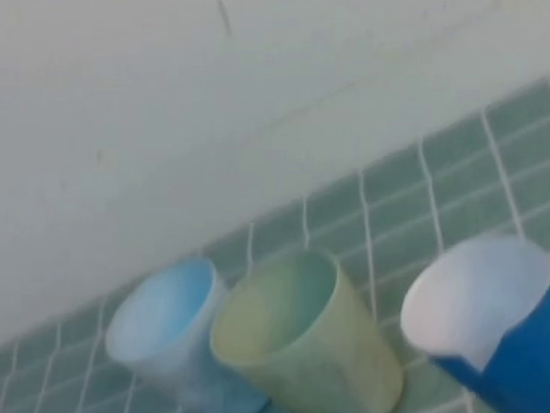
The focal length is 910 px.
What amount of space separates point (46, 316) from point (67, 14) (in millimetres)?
287

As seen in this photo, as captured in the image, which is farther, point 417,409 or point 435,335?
point 417,409

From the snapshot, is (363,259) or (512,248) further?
(363,259)

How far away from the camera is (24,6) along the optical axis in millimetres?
607

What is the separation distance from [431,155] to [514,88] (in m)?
0.074

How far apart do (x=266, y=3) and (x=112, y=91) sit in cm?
12.8

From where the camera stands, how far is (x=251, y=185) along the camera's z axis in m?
0.693

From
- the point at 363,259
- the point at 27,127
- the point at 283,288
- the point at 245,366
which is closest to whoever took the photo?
the point at 245,366

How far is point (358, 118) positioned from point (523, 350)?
1.202 feet

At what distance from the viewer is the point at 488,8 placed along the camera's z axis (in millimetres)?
604

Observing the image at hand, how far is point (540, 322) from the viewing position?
30.7 centimetres

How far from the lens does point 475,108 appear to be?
0.650 m

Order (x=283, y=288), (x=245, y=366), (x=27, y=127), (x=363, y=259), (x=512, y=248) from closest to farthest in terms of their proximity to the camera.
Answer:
(x=512, y=248), (x=245, y=366), (x=283, y=288), (x=363, y=259), (x=27, y=127)

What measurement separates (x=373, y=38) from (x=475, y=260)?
0.997 feet

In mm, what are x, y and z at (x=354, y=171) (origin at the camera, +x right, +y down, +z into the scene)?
(59, -26, 678)

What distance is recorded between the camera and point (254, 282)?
501 mm

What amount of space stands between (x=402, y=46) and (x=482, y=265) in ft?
1.003

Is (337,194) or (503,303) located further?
(337,194)

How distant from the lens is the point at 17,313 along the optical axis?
0.779m

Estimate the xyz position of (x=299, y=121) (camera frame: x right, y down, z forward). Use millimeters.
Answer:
(18, -61, 658)

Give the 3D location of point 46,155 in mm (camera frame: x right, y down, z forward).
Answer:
(-170, -38, 679)

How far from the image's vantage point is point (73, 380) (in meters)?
0.688

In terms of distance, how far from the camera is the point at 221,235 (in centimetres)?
72.1
